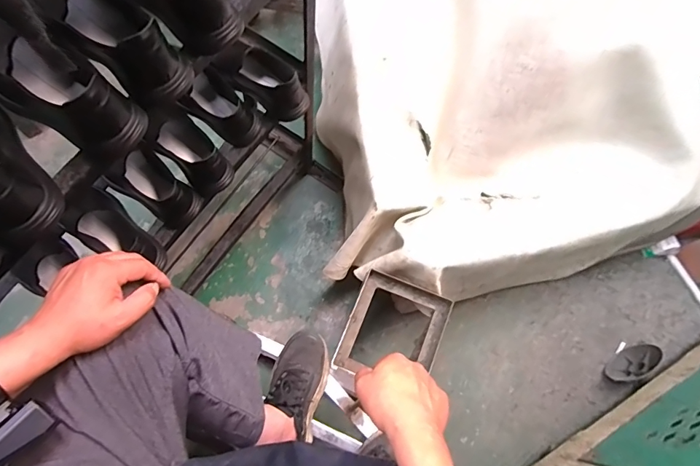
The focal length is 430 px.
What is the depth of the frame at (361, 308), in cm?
91.3
